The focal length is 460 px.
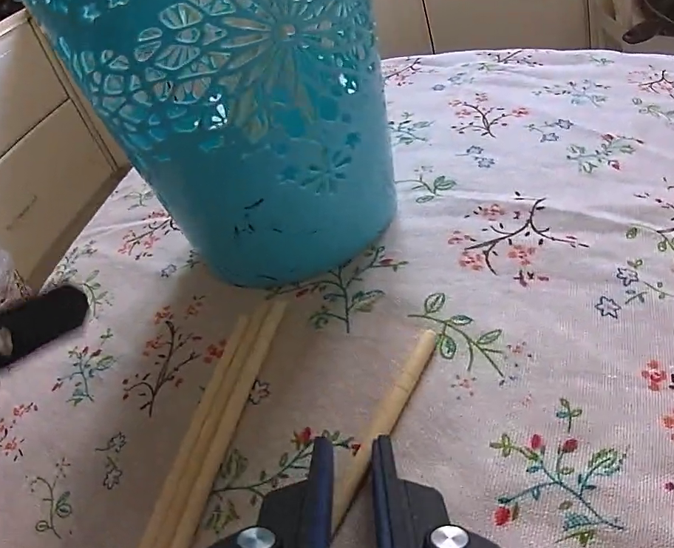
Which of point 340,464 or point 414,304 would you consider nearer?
point 340,464

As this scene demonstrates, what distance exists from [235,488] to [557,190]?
182mm

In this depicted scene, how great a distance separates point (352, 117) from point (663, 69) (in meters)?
0.291

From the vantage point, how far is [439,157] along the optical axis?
0.765ft

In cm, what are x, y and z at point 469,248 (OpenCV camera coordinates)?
(5.3, -1.1, 17.8)

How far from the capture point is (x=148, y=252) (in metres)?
0.247

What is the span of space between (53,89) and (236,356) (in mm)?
1486

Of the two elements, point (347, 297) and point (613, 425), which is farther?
point (347, 297)

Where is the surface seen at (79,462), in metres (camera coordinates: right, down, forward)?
(-0.106, 0.072, 0.151)

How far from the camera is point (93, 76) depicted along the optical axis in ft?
0.416

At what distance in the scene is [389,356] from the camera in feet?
0.493

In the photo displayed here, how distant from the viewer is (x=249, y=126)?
0.140m

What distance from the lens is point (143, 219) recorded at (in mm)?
279

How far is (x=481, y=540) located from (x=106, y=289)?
0.230 m

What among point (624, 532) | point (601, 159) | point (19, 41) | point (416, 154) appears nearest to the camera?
point (624, 532)

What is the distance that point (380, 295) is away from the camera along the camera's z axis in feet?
0.566

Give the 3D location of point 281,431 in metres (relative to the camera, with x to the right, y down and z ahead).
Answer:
(-0.018, 0.050, 0.140)

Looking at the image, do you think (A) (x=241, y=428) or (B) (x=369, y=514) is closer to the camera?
(B) (x=369, y=514)

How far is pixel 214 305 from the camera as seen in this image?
0.197m

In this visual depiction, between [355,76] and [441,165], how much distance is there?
9.1 cm

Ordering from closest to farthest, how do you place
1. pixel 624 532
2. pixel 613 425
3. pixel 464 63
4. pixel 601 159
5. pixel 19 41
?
pixel 624 532 → pixel 613 425 → pixel 601 159 → pixel 464 63 → pixel 19 41

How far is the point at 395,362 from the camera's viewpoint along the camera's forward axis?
148 mm

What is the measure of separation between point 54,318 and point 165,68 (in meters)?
0.086
